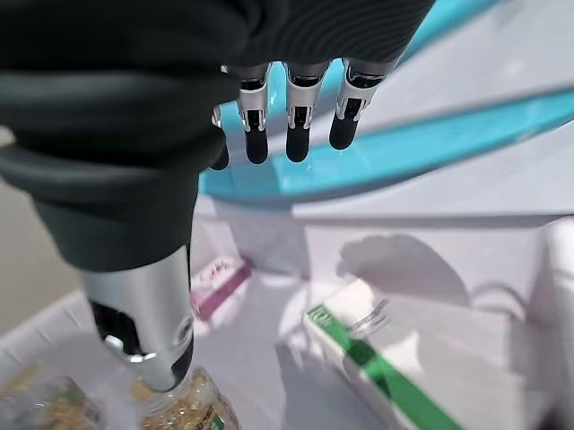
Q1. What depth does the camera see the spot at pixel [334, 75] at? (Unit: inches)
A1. ~7.9 in

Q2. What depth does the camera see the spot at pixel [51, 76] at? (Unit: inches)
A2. ~1.6 in

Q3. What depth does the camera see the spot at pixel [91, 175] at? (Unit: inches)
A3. ~1.9 in

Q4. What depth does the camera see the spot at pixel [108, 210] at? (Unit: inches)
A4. ~2.1 in

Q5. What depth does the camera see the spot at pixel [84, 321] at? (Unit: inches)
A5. ~13.3 in

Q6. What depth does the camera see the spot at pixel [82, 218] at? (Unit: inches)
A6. ~2.1 in

